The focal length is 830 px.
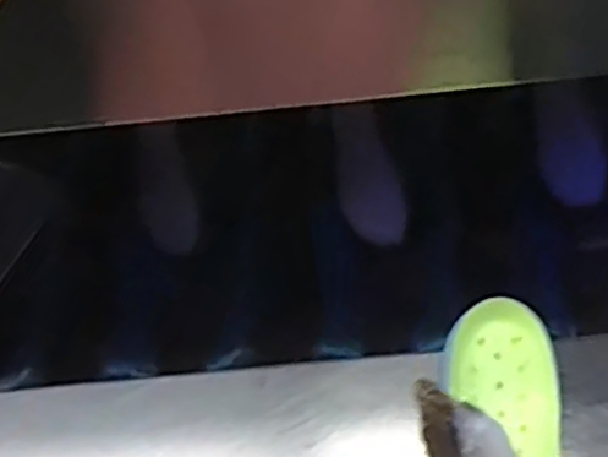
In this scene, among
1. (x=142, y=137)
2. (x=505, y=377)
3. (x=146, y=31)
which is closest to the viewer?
(x=505, y=377)

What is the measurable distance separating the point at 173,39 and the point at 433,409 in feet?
1.844

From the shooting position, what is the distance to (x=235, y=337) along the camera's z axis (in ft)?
2.554

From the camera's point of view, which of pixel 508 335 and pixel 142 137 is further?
pixel 142 137

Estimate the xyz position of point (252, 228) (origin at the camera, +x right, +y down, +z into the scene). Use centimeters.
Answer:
(-4.6, 0.2, 79.4)

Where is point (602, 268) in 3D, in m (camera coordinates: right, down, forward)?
(0.293, 0.040, 0.780)

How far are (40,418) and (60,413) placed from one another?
0.017m

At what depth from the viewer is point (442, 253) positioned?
80.0cm

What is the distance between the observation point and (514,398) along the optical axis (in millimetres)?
613

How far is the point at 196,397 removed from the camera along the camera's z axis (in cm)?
69.5

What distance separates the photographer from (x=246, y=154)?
793 mm

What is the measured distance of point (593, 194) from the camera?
2.511 feet

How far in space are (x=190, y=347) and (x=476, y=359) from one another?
11.07 inches

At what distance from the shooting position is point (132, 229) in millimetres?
870

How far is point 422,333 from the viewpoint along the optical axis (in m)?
0.766

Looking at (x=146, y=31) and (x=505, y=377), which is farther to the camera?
(x=146, y=31)

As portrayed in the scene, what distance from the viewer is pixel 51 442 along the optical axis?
0.695 meters

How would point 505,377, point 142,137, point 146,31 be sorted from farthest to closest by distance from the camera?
point 142,137, point 146,31, point 505,377

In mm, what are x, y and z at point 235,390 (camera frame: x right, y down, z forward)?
(-55, 136, 689)

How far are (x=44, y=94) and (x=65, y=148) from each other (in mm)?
102

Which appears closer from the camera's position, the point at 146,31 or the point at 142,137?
the point at 146,31

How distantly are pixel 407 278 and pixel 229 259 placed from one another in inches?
6.70

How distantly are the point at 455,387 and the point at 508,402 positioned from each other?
42 mm
